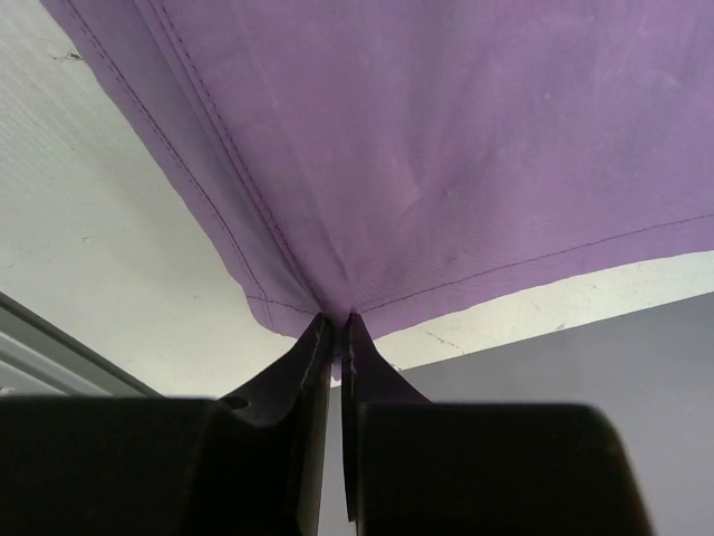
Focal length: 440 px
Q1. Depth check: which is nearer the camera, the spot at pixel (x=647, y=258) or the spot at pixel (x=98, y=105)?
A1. the spot at pixel (x=98, y=105)

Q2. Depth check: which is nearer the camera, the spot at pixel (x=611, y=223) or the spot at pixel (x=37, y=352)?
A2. the spot at pixel (x=611, y=223)

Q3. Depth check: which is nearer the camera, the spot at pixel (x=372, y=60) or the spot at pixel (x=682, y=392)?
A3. the spot at pixel (x=372, y=60)

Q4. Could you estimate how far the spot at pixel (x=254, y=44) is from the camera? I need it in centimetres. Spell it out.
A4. ten centimetres

